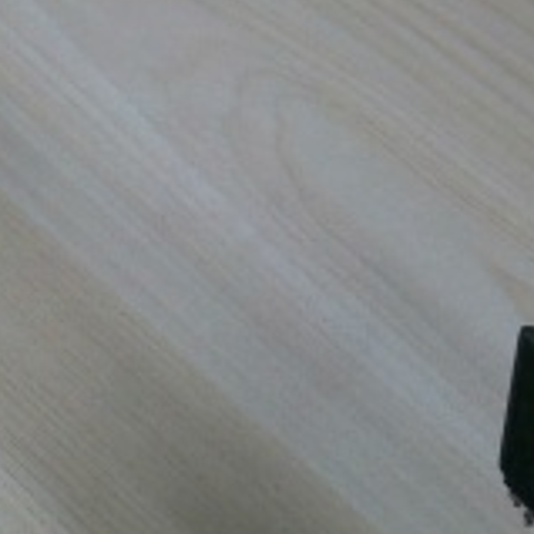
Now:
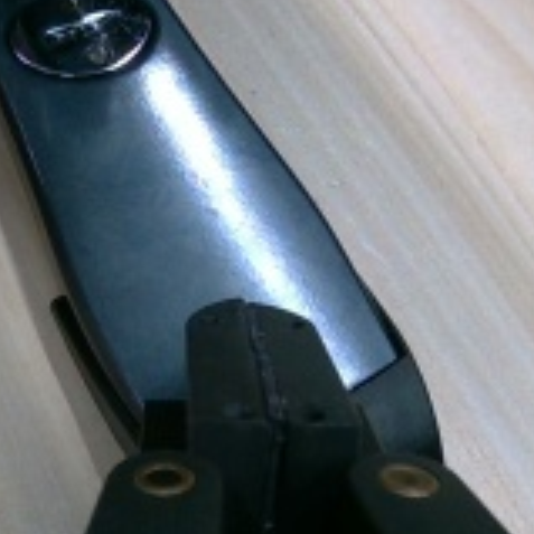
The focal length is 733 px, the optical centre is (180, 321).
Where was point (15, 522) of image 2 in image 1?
out of view
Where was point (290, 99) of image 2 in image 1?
out of view
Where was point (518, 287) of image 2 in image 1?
out of view
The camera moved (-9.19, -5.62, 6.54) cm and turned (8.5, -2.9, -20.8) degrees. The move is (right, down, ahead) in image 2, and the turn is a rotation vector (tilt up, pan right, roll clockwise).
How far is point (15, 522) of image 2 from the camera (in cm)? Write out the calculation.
In image 1: out of view, so can't triangulate
Depth by eye ≈ 11.9 cm
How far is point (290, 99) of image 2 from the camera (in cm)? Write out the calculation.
In image 1: out of view, so can't triangulate
Depth by eye ≈ 15.9 cm
